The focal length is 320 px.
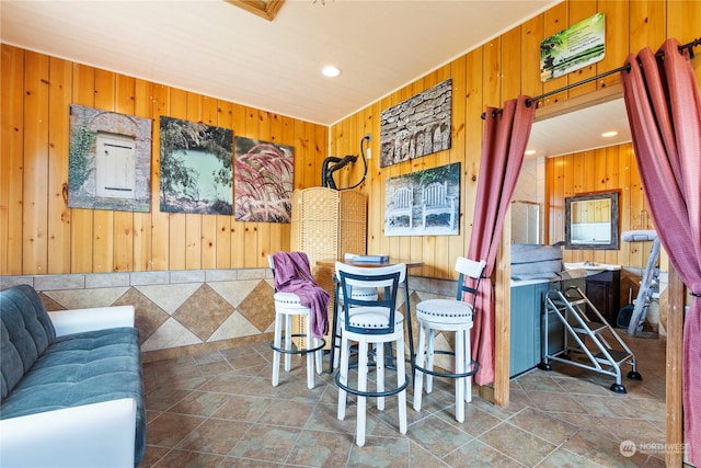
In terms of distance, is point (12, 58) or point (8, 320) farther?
point (12, 58)

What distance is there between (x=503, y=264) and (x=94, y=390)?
2.49 metres

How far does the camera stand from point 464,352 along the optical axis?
2.18 m

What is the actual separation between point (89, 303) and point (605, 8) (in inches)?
173

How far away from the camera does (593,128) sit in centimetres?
382

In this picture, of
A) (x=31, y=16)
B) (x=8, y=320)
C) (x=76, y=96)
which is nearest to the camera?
(x=8, y=320)

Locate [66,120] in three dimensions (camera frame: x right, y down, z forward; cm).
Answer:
(-247, -99, 281)

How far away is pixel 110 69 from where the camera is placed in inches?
117

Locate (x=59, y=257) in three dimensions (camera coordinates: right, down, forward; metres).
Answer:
(-2.51, 0.20, 2.79)

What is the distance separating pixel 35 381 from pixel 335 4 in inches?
108

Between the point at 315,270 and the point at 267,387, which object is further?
the point at 315,270

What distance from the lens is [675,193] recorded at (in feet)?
5.05

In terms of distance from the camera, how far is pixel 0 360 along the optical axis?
1.50 m

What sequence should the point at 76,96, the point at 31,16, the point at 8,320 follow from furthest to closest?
the point at 76,96 > the point at 31,16 > the point at 8,320

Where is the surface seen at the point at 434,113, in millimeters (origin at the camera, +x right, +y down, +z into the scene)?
(742, -1067, 2863)

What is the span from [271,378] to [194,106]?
111 inches

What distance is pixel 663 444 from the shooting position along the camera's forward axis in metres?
1.88

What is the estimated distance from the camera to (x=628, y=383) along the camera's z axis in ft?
8.83

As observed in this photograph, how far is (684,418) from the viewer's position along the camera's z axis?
157 cm

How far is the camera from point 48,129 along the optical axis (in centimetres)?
275

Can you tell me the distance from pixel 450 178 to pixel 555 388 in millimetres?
1897

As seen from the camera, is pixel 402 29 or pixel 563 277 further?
pixel 563 277

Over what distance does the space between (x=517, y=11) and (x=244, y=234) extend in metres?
3.15
